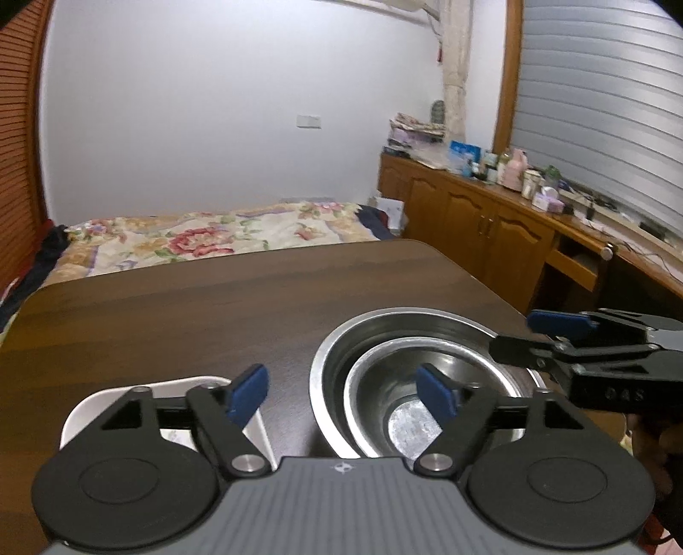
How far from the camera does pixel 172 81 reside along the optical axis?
1.447 metres

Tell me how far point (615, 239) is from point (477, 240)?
0.761m

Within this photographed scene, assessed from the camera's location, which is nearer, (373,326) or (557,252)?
(373,326)

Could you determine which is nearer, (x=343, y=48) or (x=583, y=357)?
(x=583, y=357)

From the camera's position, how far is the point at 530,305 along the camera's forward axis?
1.306 m

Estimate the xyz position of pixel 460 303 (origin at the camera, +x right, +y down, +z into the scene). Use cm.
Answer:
(15.4, 1.0, 40.8)

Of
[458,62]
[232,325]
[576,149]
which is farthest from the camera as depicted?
[458,62]

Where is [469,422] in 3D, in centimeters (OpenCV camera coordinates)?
(3.3, 3.4, 7.6)

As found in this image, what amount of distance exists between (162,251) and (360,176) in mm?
1730

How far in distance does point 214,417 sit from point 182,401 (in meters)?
0.020

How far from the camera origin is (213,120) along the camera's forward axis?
171.7 cm

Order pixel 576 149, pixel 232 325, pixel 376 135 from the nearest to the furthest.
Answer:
pixel 232 325
pixel 576 149
pixel 376 135

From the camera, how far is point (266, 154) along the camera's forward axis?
1998 millimetres

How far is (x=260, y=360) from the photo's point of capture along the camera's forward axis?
28.1cm

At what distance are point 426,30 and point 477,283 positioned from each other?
8.395 ft

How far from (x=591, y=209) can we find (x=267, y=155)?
6.632 feet

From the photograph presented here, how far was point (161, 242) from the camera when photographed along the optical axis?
1.085 m

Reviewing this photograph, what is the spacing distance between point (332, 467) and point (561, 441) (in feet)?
0.181

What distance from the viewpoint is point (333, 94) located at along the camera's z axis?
1930 millimetres

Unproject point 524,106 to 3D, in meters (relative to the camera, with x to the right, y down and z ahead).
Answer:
(1.138, -1.208, 1.521)

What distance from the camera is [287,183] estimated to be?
2177 mm

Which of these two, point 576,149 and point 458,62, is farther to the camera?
point 458,62

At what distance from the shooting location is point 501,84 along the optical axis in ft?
5.076
